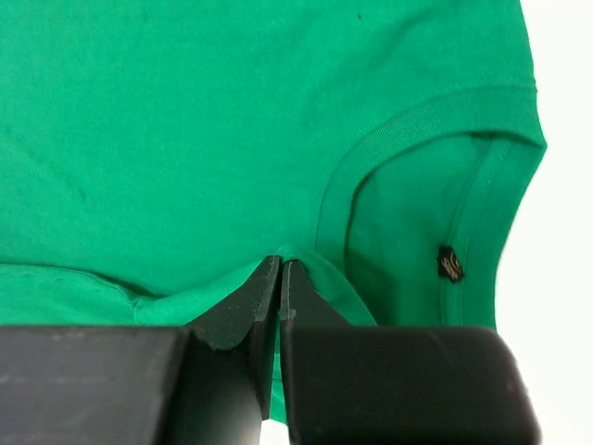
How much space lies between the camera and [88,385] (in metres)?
0.032

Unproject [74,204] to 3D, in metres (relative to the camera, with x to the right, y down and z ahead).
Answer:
(-0.178, -0.019, 0.288)

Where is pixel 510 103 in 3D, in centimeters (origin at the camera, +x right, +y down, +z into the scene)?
(9.4, -5.5, 15.8)

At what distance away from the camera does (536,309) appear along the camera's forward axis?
18.0 centimetres

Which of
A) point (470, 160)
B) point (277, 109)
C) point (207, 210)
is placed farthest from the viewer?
point (207, 210)

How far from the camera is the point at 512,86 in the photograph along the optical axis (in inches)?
6.17

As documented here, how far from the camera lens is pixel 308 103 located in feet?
0.648

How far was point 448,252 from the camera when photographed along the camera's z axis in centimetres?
18.7

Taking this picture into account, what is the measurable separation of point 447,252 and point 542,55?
0.098 meters

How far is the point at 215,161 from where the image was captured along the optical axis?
0.751 feet

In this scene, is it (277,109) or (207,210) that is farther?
(207,210)

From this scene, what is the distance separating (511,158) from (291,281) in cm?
12.4

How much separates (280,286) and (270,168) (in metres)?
0.103

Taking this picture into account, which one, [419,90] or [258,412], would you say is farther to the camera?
[419,90]

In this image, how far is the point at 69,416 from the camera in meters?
0.030

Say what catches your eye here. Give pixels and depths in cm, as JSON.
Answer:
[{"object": "collar", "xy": [366, 153], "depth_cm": 19.0}]

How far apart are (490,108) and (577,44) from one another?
0.134 ft

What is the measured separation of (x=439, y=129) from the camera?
0.171 metres
